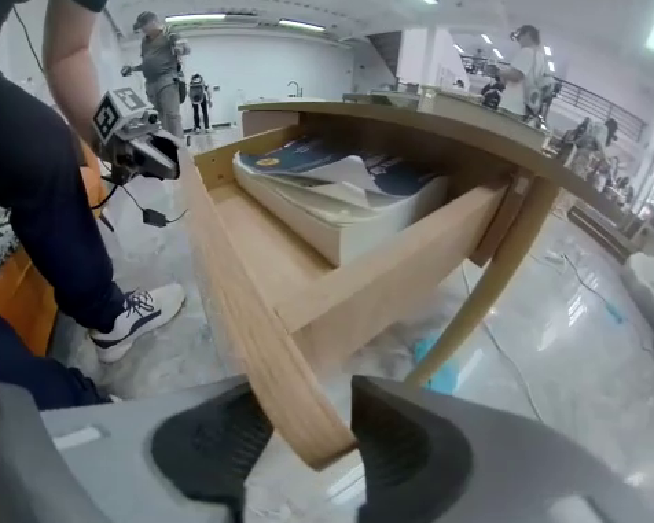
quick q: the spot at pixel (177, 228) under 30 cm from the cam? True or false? False
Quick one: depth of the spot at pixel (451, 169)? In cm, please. About 20.0 cm
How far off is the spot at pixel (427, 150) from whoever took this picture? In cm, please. About 21.2 cm
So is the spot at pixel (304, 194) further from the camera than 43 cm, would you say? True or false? False
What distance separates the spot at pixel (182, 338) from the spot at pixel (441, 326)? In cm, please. About 69.5 cm
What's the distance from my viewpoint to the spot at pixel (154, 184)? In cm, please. About 119.3 cm
